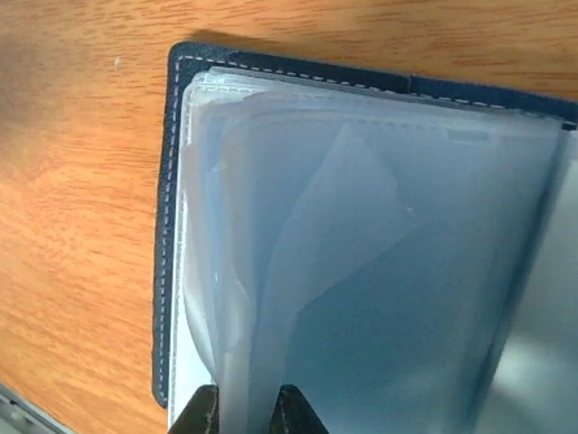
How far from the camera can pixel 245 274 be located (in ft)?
0.369

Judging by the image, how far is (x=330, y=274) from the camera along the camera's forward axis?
0.111 m

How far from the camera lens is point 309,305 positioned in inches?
4.39

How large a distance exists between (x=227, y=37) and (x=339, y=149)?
0.119 feet

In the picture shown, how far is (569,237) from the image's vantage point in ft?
0.293

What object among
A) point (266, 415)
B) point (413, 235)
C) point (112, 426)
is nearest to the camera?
point (266, 415)

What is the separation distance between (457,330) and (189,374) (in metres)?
0.072

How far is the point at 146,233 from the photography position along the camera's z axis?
0.144m

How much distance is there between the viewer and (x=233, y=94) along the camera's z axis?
0.115m

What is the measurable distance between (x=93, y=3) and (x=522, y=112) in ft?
0.361

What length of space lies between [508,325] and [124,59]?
11.0 cm

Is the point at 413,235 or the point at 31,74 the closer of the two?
the point at 413,235

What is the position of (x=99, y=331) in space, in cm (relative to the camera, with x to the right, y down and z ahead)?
(-6.5, 3.9, 16.9)

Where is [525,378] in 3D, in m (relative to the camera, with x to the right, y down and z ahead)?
(0.043, 0.030, 0.097)

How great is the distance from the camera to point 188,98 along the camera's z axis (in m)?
0.122

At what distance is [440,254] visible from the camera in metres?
0.102

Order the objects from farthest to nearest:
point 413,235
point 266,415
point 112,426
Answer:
point 112,426 → point 413,235 → point 266,415

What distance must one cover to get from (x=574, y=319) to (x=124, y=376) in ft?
0.440

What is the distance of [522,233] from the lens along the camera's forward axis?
9.5cm

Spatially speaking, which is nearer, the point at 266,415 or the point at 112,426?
the point at 266,415

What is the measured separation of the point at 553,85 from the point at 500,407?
0.060m

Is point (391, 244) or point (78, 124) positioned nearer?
point (391, 244)

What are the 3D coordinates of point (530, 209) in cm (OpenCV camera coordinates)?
(4.2, -0.1, 9.3)
